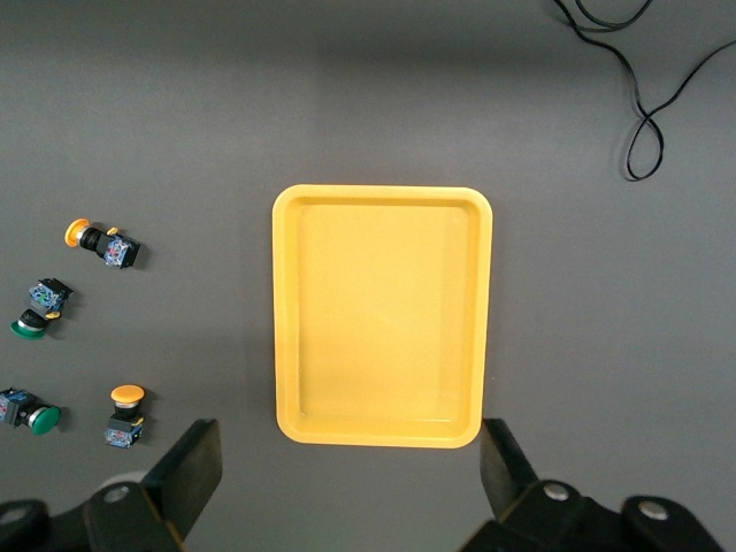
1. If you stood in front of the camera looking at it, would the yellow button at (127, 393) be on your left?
no
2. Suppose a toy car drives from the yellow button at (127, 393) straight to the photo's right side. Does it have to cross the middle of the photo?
yes
